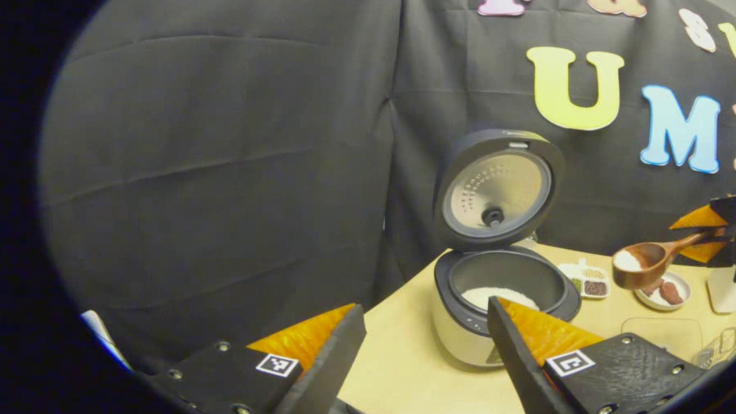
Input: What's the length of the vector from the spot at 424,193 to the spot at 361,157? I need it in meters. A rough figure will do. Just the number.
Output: 0.30
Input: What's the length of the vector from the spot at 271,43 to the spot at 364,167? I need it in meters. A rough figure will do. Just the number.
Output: 0.60
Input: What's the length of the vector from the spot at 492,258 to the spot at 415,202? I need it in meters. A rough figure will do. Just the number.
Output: 0.60
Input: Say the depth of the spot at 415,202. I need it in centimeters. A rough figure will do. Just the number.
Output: 105
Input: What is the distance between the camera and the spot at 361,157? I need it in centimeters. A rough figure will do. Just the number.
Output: 94
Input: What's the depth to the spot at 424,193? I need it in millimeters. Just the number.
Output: 1026
